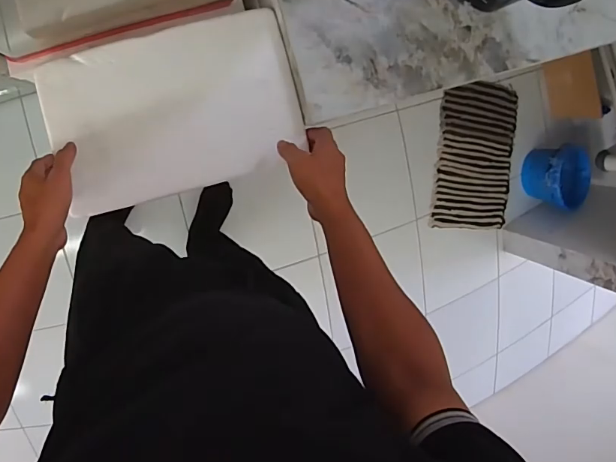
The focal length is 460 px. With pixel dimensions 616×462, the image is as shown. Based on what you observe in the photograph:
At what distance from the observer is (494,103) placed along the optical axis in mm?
1641

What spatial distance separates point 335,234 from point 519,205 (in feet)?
4.73

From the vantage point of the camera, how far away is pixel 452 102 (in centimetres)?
160.0

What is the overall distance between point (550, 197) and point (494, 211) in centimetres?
23.9

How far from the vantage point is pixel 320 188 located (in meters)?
0.57

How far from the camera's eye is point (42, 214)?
18.16 inches

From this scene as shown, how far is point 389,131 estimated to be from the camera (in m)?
1.54

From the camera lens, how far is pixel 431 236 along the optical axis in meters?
1.65

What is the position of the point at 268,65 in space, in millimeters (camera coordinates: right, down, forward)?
(-51, -237, 637)

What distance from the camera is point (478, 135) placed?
65.23 inches

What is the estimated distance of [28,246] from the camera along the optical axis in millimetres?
441

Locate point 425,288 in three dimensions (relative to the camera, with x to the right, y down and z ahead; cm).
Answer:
(45.4, 22.4, 171.0)

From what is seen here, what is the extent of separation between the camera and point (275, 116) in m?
0.65

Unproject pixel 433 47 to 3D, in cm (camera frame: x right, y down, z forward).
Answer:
(22.0, -28.1, 69.6)

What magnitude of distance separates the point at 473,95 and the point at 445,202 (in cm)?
40.7
